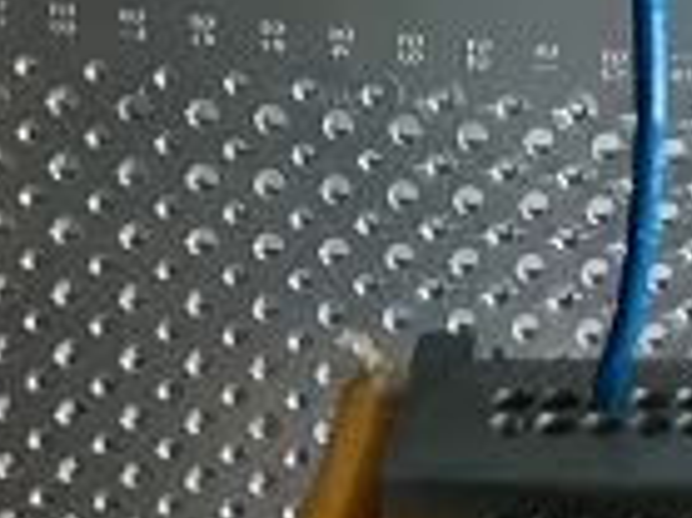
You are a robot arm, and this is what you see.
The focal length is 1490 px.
(1) Let me check the distance from the spot at <67, 420> to the spot at <151, 460>. Measure in centimeters.
Solution: 2.9cm
(2) What's the camera depth reading for the spot at <226, 480>? Measure in centimeters.
Solution: 49.7cm
(3) Where along the depth axis is the spot at <67, 420>, counting from the camera? Measure in centimeters.
Solution: 50.1cm
(4) Please estimate how far the spot at <226, 480> lies from the spot at <355, 266>. Measure in centimeters.
Solution: 8.5cm
(5) What's the z-distance of the spot at <355, 266> from the camera? Measure in centimeters.
Solution: 46.6cm
(6) The spot at <485, 301> closer than 36cm to the lens?
Solution: No
(7) Find the depth of the spot at <151, 460>. Measure in centimeters.
Solution: 49.9cm
